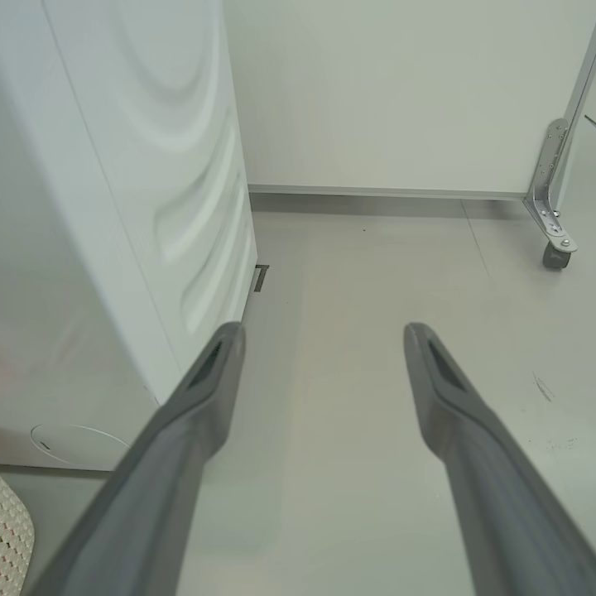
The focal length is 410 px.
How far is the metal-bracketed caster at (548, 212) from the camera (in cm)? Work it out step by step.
Physical size ≈ 25.3 cm
Opposite edges: (544, 139), (552, 268)
Apparent size = √((552 − 544)² + (268 − 139)²) = 129 px
Distance = focal length × physical size ÷ apparent size = 410 × 25.3 ÷ 129 = 80.4 cm
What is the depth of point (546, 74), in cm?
69.7
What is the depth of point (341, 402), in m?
0.585
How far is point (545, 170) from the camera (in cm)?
80.9
